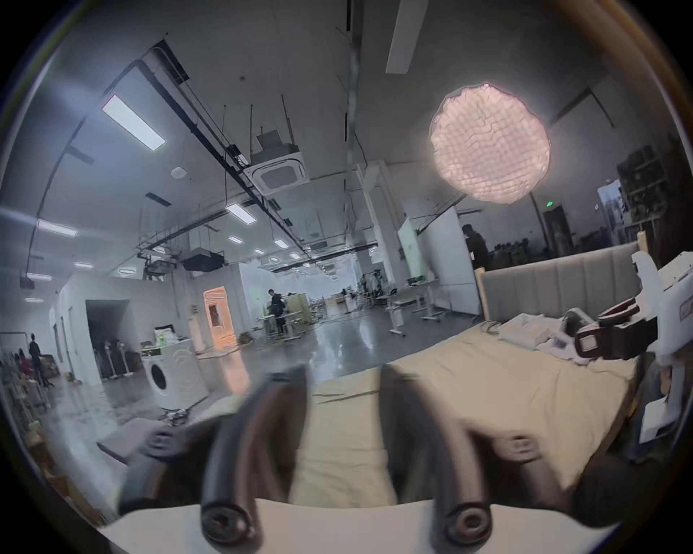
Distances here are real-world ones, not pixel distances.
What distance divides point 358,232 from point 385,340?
16.346 feet

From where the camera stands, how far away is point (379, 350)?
2886mm

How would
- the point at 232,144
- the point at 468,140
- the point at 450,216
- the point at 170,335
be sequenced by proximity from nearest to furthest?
the point at 468,140
the point at 170,335
the point at 450,216
the point at 232,144

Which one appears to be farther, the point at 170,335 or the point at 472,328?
the point at 170,335

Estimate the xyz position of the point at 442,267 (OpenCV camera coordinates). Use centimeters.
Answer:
(184.4, -20.3, 367.5)

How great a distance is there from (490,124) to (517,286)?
37.26 inches

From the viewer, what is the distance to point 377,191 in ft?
21.240

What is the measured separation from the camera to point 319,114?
382.8 cm

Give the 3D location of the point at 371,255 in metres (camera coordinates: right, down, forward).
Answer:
(0.902, -0.807, 7.306)

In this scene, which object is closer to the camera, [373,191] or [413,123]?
[413,123]

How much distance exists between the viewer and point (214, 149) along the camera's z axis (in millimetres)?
2362

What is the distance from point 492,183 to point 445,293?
120.78 inches

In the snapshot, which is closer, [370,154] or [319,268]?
[370,154]

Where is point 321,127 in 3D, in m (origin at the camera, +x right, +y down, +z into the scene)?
(-0.652, -3.802, 4.266)

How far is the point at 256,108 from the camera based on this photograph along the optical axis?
3.071m

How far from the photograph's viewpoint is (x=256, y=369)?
3342mm

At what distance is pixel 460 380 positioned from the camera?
2.289 feet

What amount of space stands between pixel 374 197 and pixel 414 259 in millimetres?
3107

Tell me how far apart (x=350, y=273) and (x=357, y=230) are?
166.4 cm

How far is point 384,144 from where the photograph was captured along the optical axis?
5346mm

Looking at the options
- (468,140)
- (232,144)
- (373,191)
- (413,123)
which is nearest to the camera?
(468,140)

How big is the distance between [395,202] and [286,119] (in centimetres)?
420.2

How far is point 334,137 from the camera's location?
4.707m
